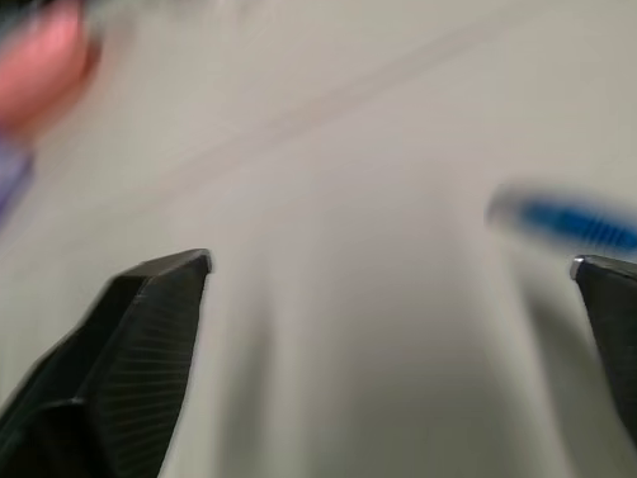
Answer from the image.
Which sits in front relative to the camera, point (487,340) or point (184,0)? Point (487,340)
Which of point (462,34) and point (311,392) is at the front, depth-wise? Point (311,392)
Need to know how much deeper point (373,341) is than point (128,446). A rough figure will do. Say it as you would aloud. Eight centimetres
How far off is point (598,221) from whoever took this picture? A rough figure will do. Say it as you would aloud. Thirteen centimetres
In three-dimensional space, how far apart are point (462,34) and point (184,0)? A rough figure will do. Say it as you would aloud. Twenty-four centimetres
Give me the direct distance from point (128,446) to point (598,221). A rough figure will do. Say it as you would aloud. Twelve centimetres
